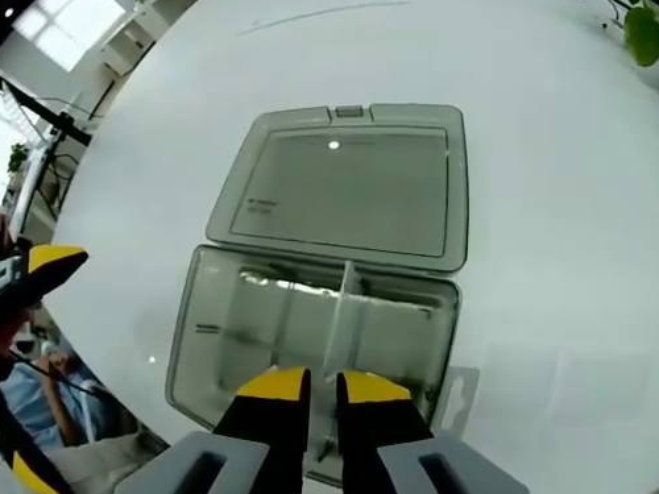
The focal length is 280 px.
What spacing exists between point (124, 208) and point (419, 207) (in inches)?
14.28

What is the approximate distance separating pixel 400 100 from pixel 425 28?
0.14m

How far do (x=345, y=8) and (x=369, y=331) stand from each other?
412 mm

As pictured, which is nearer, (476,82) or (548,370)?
(548,370)

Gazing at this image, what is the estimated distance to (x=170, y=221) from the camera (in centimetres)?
25.7

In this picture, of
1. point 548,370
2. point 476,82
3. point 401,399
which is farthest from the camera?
point 476,82

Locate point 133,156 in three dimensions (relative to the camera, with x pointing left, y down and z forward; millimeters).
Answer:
(303, -142, 339)

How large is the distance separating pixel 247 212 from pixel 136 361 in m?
0.21

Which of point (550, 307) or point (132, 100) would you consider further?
point (132, 100)

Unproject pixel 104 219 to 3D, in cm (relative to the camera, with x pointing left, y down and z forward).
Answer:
(33.8, -4.2, 31.9)

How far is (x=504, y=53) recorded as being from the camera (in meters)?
0.19

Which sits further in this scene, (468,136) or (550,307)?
(468,136)

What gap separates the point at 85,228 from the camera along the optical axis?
0.34 meters

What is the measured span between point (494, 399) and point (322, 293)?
0.13 meters

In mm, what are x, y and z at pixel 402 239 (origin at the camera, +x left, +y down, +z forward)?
(-40, -4, 151)

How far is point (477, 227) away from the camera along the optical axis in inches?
6.47

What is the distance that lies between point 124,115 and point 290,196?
0.54 metres

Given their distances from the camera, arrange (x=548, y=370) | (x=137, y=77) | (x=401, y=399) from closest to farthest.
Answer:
(x=401, y=399)
(x=548, y=370)
(x=137, y=77)

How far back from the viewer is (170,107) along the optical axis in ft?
1.13

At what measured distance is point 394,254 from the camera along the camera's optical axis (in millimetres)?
148

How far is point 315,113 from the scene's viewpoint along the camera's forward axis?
19.5cm

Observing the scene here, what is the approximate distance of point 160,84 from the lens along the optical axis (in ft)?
1.32

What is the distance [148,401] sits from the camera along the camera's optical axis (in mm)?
205
